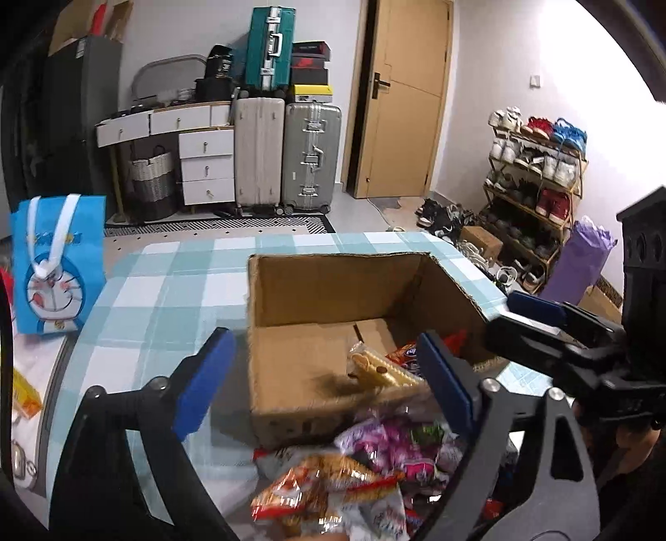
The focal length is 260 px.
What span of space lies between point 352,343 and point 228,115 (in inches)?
87.88

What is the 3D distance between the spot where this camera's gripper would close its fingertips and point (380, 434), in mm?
150

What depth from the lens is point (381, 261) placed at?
36.7cm

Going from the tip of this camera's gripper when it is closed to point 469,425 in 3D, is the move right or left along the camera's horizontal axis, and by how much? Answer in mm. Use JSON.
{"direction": "right", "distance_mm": 44}

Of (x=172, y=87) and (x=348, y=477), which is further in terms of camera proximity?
(x=172, y=87)

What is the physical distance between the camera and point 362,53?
2372 mm

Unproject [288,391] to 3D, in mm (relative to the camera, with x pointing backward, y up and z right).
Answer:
(-299, -168, -48)

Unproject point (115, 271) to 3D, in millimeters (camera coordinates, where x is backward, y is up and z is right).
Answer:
(-466, -24, -506)

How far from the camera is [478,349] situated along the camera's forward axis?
0.268 metres

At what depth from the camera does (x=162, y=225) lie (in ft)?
6.702

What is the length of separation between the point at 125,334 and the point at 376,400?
42.0cm

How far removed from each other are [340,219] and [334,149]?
69.6 centimetres

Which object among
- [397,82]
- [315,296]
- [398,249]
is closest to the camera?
[315,296]

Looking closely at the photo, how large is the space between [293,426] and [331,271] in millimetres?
223

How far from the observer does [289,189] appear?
7.825 ft

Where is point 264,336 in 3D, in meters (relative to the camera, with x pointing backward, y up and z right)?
(-0.368, -0.113, -0.091)

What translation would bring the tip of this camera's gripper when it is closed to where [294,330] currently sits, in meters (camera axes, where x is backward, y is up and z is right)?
(-0.260, -0.072, -0.047)

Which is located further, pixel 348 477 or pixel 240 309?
pixel 240 309

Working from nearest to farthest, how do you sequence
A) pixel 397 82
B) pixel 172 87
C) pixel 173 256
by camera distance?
pixel 173 256
pixel 172 87
pixel 397 82

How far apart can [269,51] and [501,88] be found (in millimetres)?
2557

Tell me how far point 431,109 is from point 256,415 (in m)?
3.816

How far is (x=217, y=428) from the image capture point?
0.821 feet

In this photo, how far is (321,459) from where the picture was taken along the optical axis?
6.62 inches

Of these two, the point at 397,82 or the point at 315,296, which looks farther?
the point at 397,82

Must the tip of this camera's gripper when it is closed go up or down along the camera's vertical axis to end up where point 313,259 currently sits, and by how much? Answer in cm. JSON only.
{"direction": "up", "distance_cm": 3.7}

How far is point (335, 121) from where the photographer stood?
2137 mm

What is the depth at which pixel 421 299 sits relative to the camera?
392 mm
